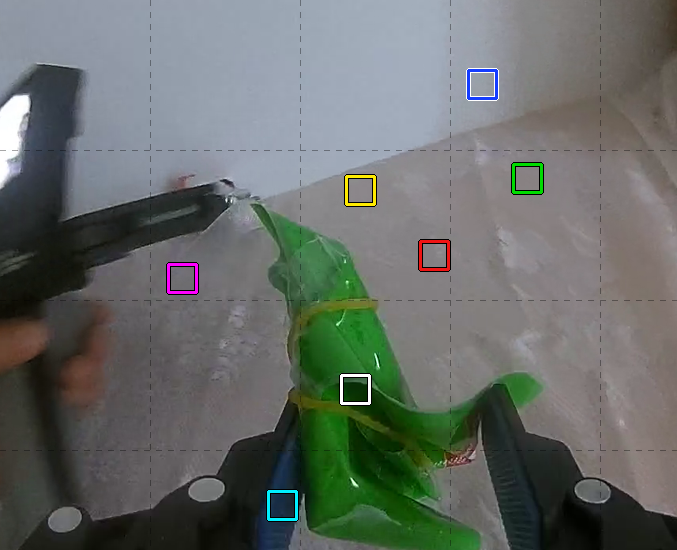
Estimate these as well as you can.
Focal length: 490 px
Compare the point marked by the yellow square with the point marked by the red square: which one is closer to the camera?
The point marked by the red square.
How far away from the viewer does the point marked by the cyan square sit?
97 millimetres.
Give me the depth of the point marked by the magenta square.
406 millimetres.
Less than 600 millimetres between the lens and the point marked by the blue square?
Yes.
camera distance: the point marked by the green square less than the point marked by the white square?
No.
